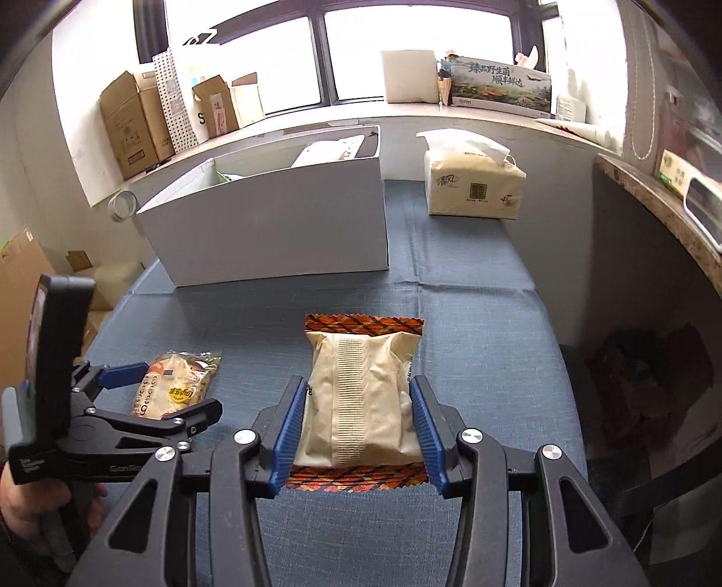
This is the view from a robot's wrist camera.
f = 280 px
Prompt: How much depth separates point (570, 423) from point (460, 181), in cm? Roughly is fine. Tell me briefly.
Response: Something like 17 cm.

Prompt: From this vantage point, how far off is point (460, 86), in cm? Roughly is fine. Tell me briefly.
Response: It's 51 cm away.

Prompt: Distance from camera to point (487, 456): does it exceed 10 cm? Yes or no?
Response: no

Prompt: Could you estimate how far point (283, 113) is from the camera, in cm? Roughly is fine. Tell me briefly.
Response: Somewhere near 82 cm.

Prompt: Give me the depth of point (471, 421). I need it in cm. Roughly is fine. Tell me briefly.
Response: Its depth is about 17 cm.

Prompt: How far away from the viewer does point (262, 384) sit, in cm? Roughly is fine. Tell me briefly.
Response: That's 21 cm.

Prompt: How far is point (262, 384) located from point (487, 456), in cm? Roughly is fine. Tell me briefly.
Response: I'd say 18 cm.

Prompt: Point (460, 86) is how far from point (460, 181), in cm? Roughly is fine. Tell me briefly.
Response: Looks like 48 cm.

